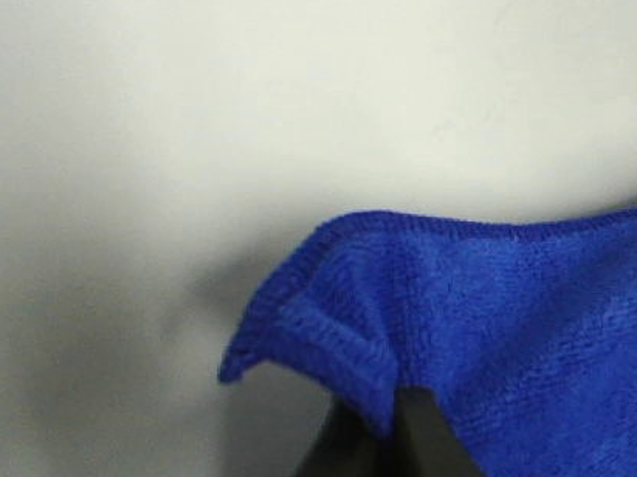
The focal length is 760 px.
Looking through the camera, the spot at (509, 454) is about 17.4 centimeters away.
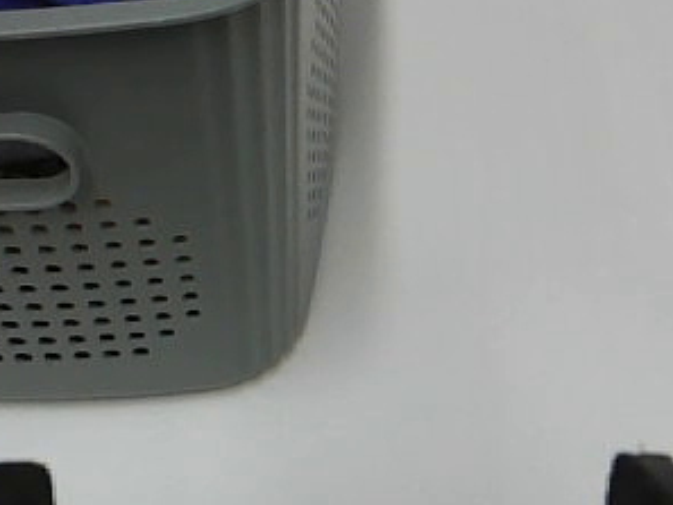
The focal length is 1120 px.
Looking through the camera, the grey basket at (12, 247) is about 34.6 centimeters away.
